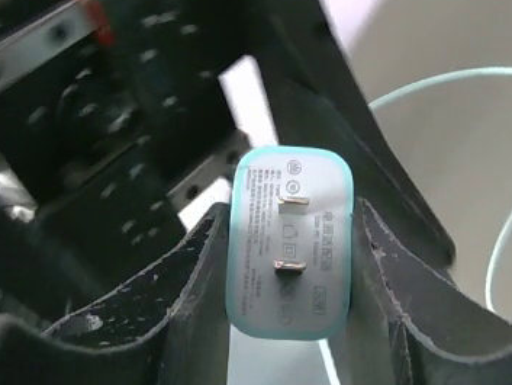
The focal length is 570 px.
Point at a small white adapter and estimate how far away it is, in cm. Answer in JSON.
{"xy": [289, 259], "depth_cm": 10.2}
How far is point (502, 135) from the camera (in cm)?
46.8
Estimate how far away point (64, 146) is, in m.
0.16
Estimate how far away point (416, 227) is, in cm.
18.0
